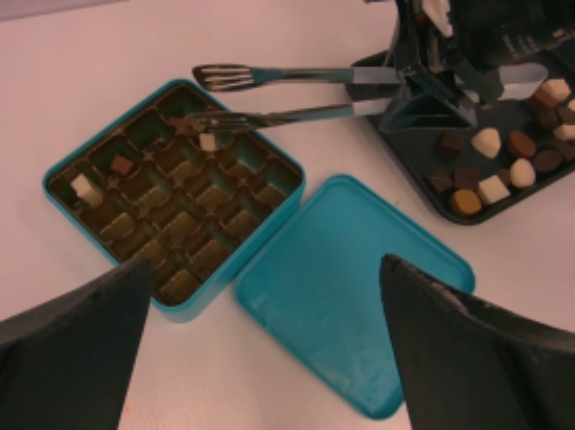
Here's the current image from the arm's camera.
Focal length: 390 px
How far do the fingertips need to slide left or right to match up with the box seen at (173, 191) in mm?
91 millimeters to the left
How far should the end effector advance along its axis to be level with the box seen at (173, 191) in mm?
182 millimeters
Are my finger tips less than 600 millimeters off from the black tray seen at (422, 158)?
yep
